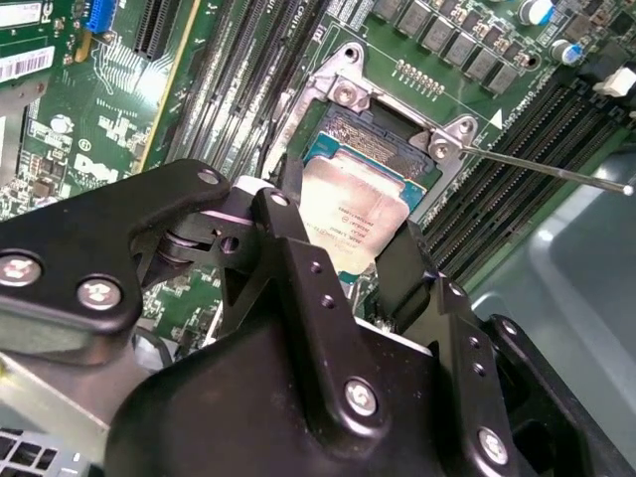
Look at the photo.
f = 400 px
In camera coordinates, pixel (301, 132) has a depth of 166 mm.
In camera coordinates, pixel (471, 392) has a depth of 80 mm.
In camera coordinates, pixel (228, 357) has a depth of 66 mm.
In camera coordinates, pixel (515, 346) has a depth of 110 mm.
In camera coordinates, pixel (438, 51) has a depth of 145 mm.
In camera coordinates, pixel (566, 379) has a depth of 148 mm.
